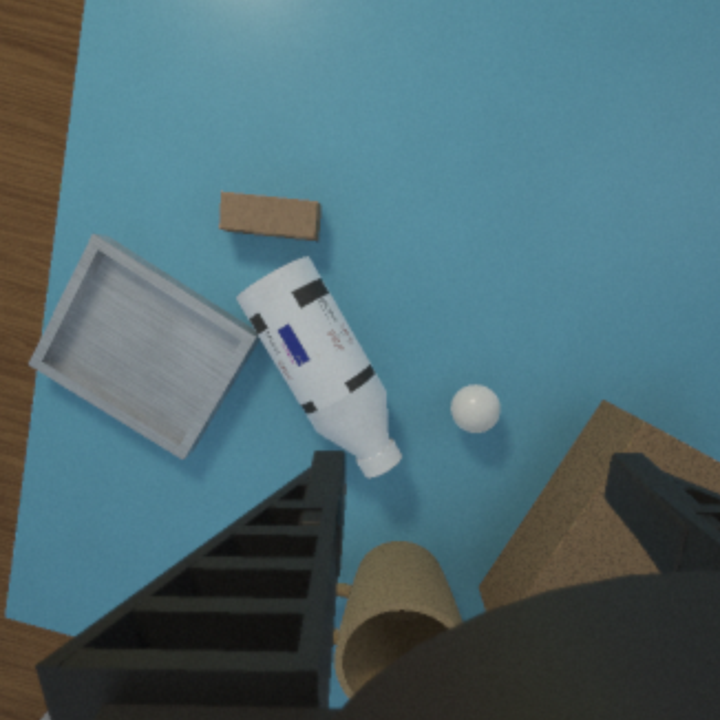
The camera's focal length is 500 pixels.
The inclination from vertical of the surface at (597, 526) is 90 degrees.
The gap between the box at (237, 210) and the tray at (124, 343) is 5 cm.
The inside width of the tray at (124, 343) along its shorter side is 9 cm.
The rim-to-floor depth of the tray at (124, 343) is 1 cm.
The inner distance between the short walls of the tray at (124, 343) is 12 cm.
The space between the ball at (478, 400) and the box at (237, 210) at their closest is 15 cm.
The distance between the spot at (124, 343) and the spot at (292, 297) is 15 cm.
